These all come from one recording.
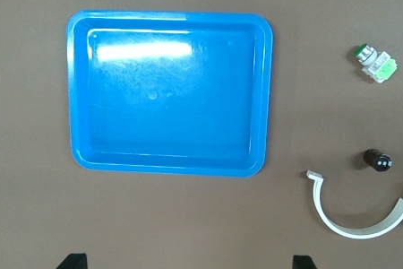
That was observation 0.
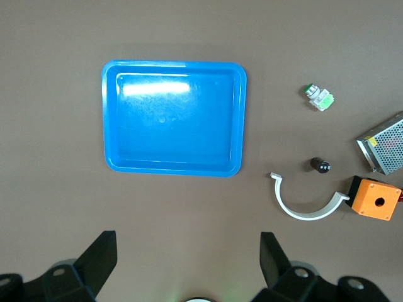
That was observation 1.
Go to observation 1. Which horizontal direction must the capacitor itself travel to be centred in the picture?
Left.
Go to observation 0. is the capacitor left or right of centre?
Right.
